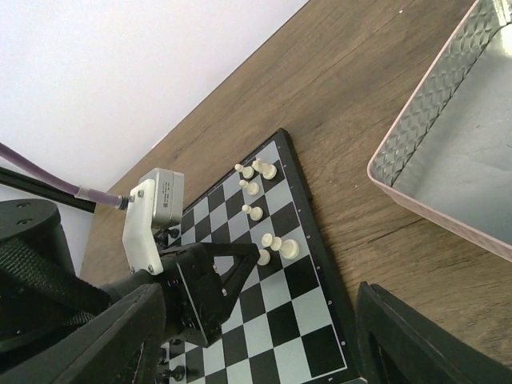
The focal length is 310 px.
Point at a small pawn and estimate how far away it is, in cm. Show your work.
Location: (254, 212)
Opposite edges: (246, 205), (260, 218)
Size in the image = √((260 − 246)² + (218 − 205)²) = 19 px
Real size ≈ 2.2 cm
Depth = focal length × real size ÷ size in the image = 310 × 2.2 ÷ 19 = 35.9 cm
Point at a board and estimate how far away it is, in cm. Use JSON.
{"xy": [289, 332], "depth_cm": 27.2}
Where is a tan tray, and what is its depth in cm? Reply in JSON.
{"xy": [442, 162], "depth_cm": 25.0}
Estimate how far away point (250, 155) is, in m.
0.413
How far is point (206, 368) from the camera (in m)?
0.323
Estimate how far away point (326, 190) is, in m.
0.324
